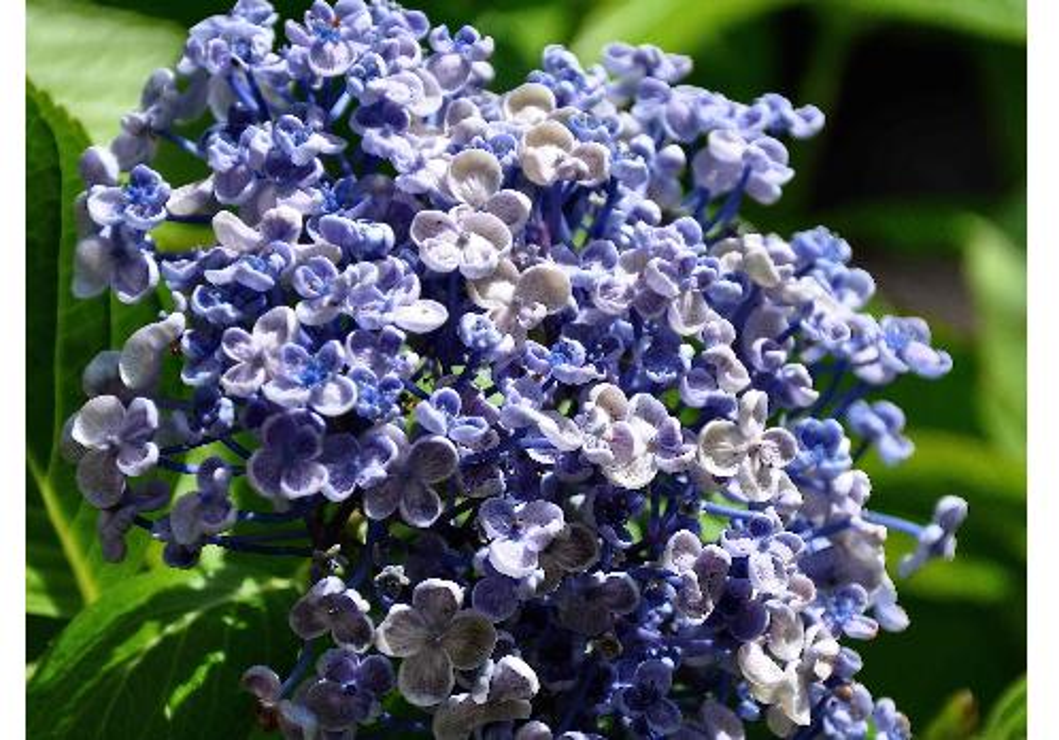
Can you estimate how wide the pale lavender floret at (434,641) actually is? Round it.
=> The pale lavender floret at (434,641): about 0.02 m.
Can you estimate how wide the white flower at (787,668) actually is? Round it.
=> The white flower at (787,668): about 0.02 m.
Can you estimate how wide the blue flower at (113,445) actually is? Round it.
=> The blue flower at (113,445): about 0.02 m.
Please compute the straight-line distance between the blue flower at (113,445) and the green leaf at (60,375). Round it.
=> My estimate is 0.09 m.
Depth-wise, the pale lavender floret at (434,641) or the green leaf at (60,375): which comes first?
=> The pale lavender floret is closest.
